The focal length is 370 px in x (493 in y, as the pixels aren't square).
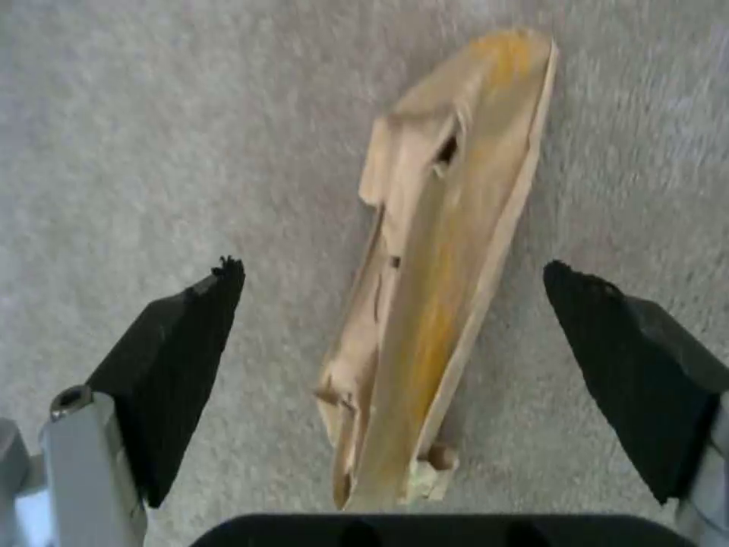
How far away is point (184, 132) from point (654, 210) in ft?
0.945

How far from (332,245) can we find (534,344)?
0.128 metres

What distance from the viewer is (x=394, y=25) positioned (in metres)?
0.217

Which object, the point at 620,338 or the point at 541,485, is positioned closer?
the point at 620,338

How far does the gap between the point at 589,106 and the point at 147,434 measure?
0.230 m

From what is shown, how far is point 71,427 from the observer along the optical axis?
0.063 meters

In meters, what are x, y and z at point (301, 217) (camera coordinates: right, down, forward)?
(-0.041, -0.027, 0.239)

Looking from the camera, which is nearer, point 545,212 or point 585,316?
point 585,316

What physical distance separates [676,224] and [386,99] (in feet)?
0.541

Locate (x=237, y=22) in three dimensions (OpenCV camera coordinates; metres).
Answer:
(-0.083, -0.122, 0.240)

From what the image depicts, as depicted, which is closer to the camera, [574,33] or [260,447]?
[574,33]

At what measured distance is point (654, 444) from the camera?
8.5cm

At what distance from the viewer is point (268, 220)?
244mm

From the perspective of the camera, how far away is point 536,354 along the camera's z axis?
215 millimetres

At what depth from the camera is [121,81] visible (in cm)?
26.1

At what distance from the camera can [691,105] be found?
0.631 ft

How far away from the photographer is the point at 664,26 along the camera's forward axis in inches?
7.58

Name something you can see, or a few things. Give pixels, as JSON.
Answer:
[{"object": "brown paper", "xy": [429, 265]}]
